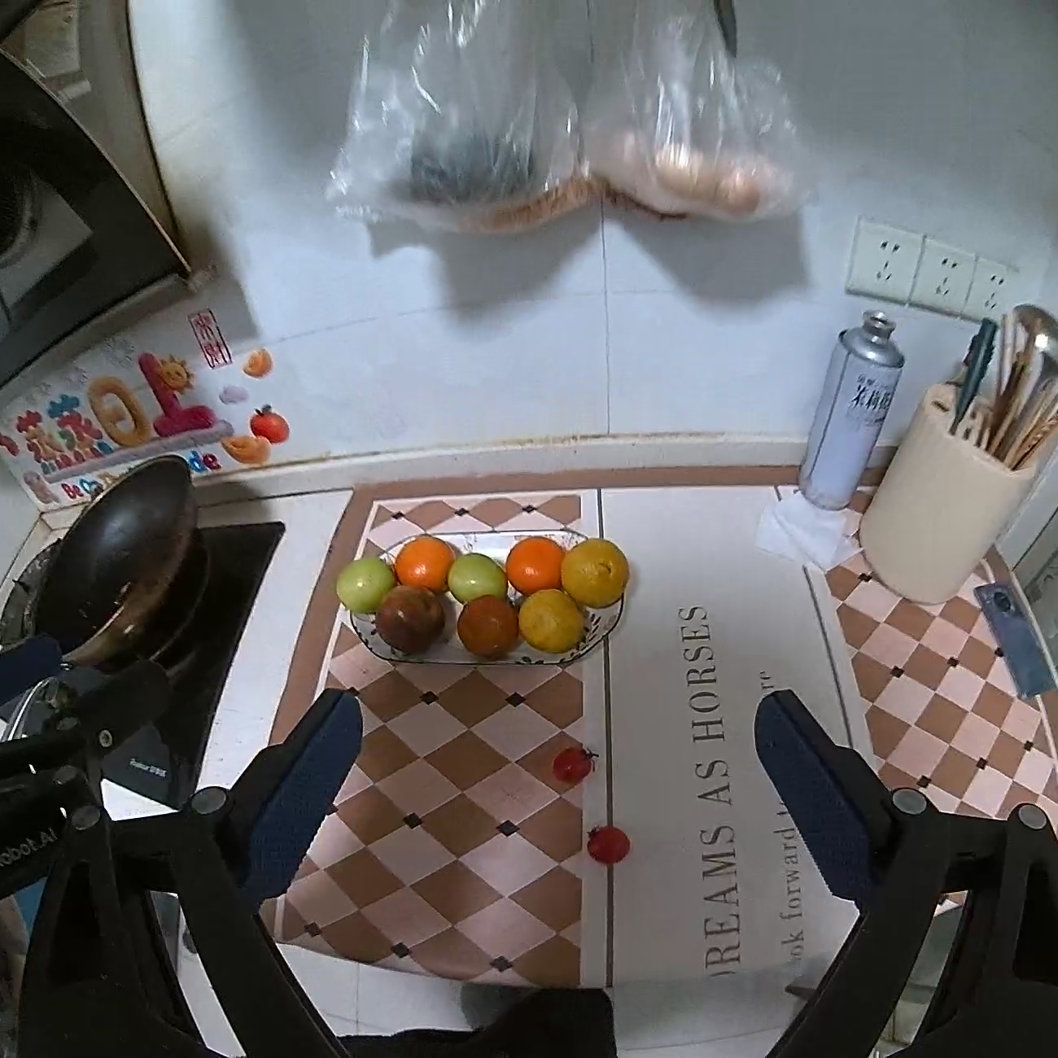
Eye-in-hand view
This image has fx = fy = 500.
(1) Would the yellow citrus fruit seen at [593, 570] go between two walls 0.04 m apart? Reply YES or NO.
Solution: NO
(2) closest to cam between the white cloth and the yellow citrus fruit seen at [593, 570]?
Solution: the yellow citrus fruit
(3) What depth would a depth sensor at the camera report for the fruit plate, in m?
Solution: 0.476 m
